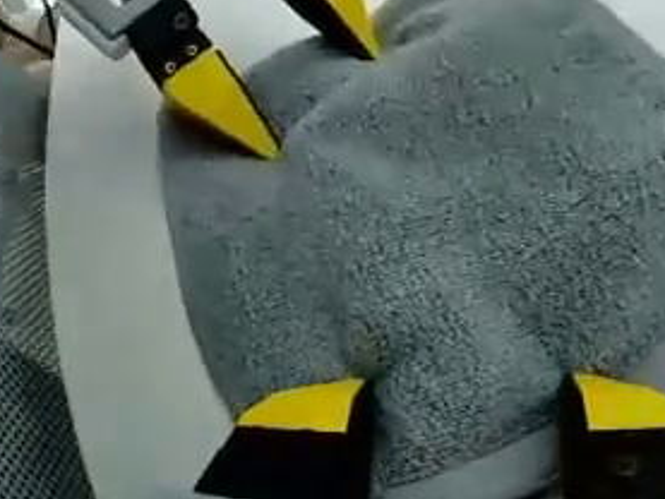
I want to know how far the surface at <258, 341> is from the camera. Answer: approx. 14.6 cm
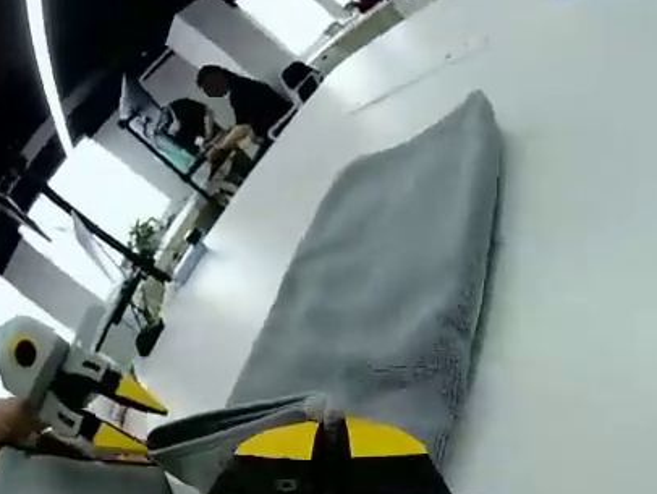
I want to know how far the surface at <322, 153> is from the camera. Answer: approx. 51.6 cm
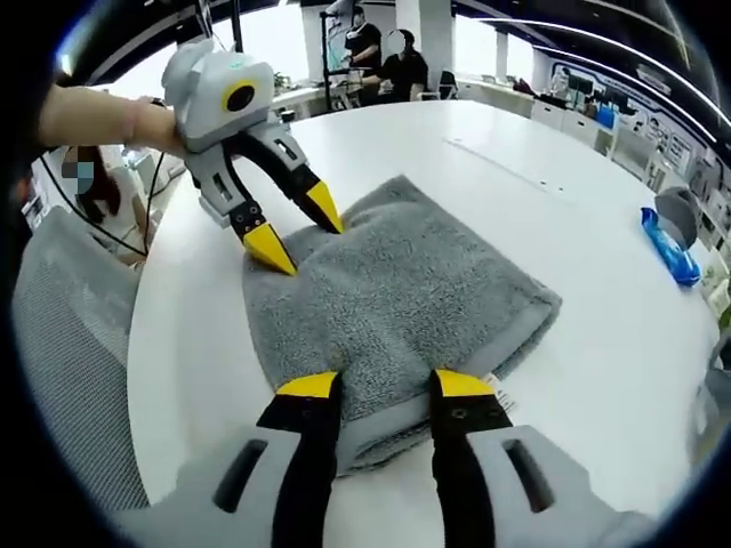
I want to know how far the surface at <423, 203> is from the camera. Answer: approx. 19.3 cm
